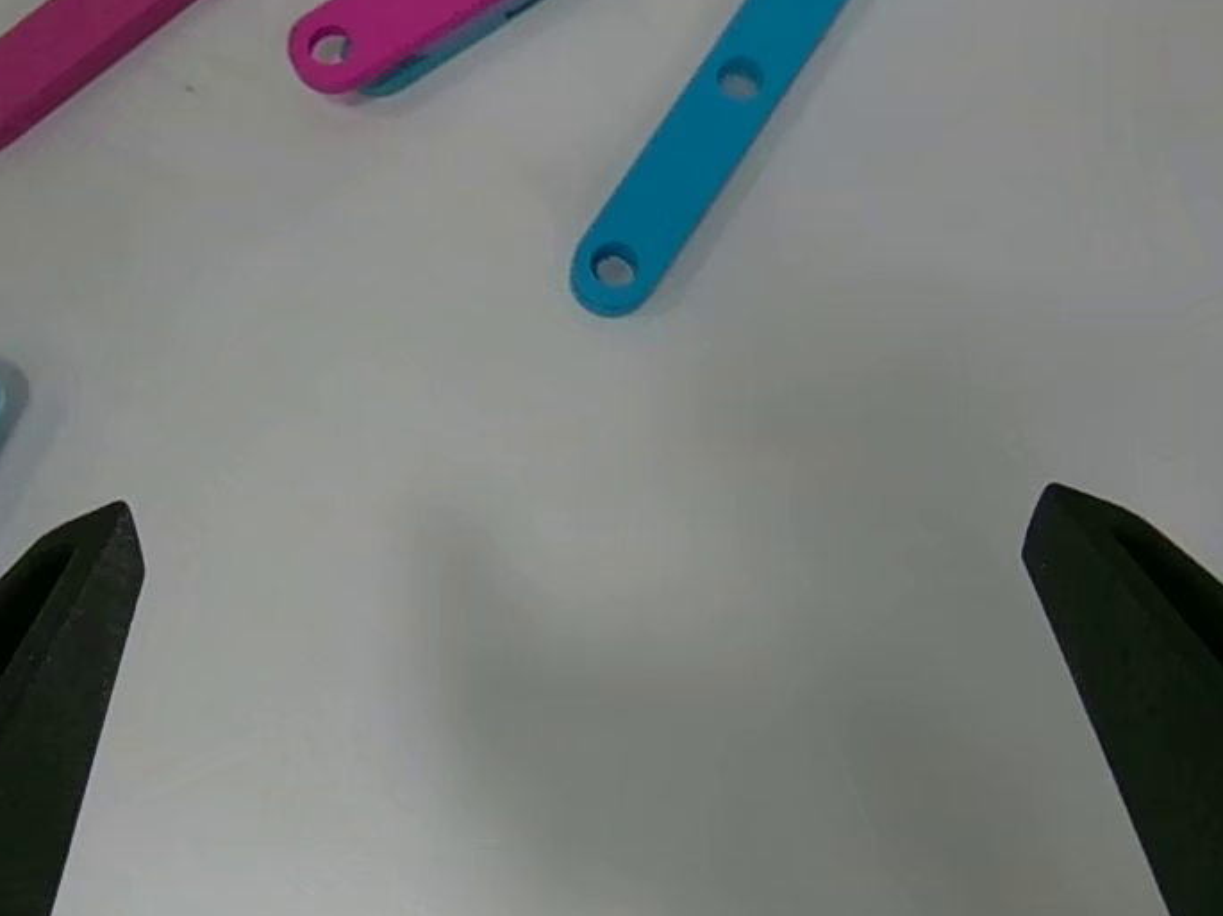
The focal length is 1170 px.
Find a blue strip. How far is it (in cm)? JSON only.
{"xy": [623, 229], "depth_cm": 24.1}
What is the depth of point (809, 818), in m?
0.223
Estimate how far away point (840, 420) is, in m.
0.238
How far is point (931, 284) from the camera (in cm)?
24.3
